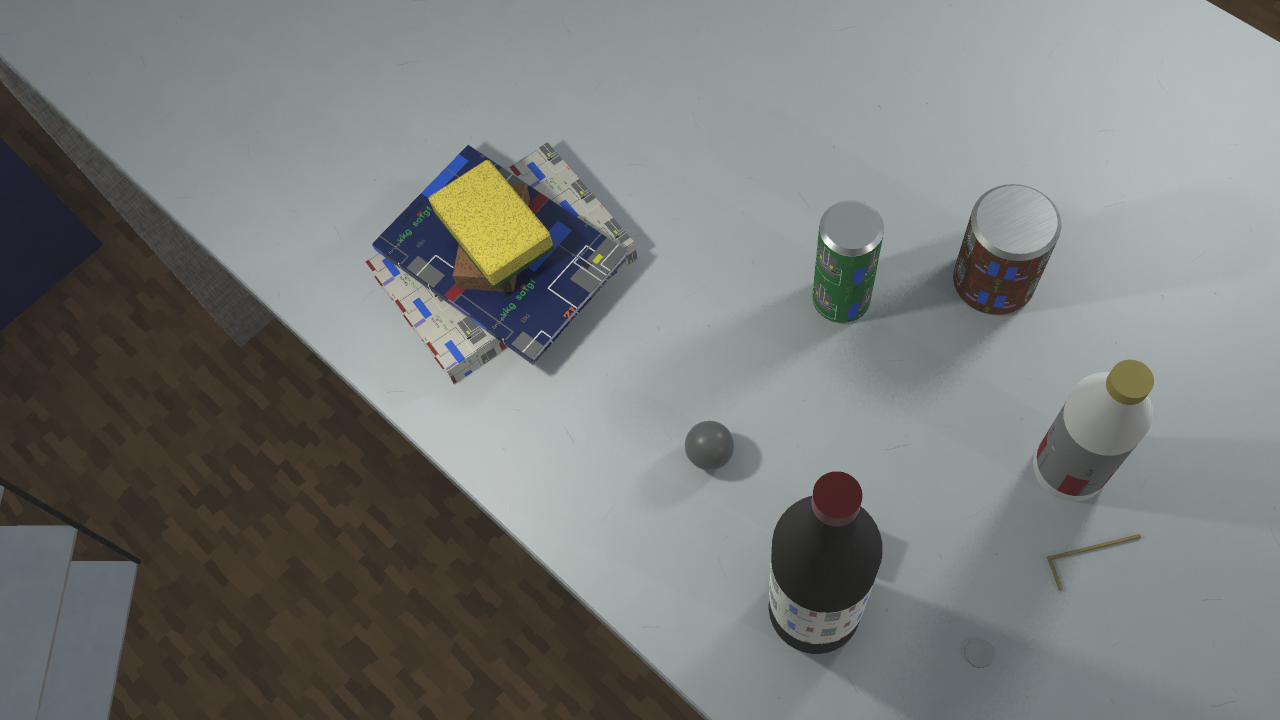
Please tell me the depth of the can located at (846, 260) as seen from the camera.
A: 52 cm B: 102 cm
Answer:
B
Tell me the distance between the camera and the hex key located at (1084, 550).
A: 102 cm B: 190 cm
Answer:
A
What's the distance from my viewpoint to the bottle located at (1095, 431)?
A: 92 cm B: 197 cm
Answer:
A
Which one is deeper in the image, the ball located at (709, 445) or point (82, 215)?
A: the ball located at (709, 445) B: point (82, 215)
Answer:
B
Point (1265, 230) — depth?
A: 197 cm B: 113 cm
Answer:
B
